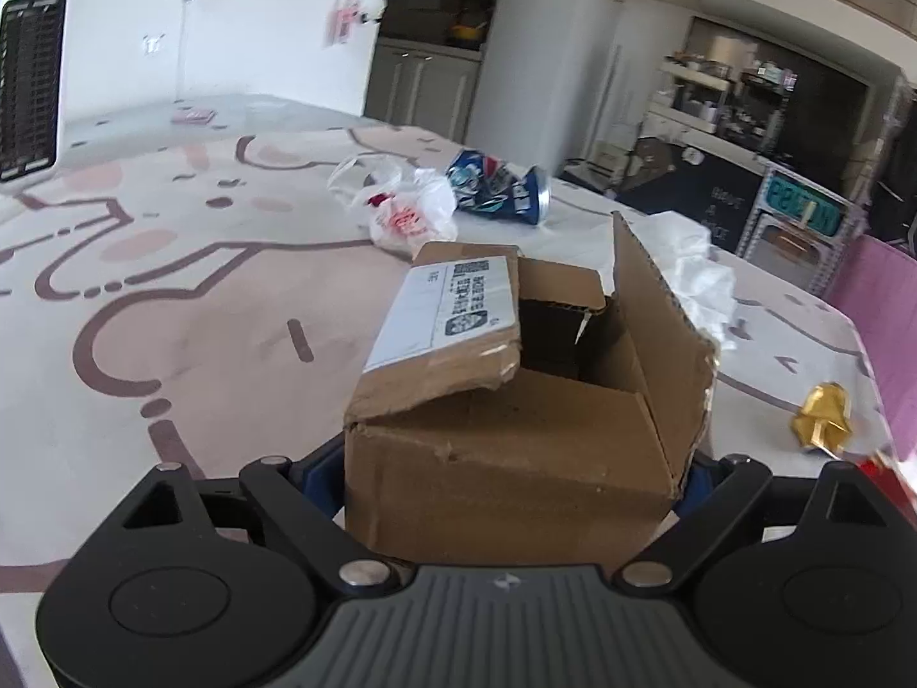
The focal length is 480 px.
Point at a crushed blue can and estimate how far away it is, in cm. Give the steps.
Location: (487, 188)
Edges: (447, 174), (549, 201)
Apparent size = √((549 − 447)² + (201 − 174)²) = 106 px
Actual size ≈ 10.0 cm
Distance from the camera = focal length × actual size ÷ apparent size = 480 × 10.0 ÷ 106 = 45.3 cm
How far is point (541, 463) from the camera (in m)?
0.103
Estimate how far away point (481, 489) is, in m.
0.103
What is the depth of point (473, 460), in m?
0.100
